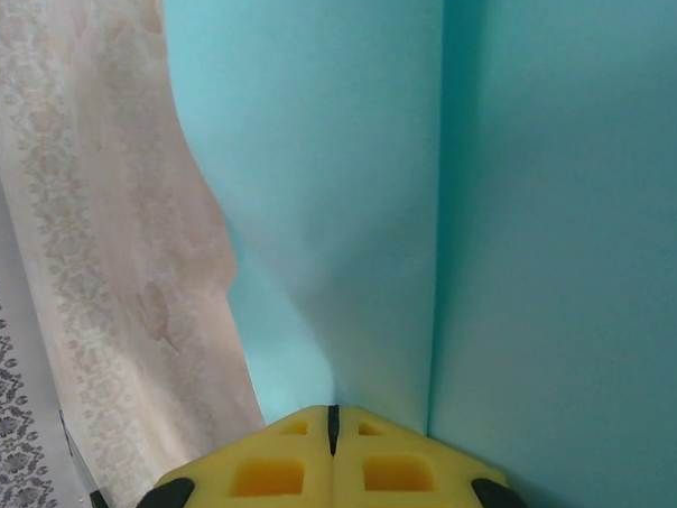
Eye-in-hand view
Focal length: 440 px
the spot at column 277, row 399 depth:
4.3 inches
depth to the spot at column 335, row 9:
2.8 inches
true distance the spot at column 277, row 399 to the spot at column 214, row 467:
1.7 inches
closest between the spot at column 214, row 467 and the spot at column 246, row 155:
the spot at column 214, row 467
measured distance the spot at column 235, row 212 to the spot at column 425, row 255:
2.1 inches
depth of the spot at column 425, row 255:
2.9 inches
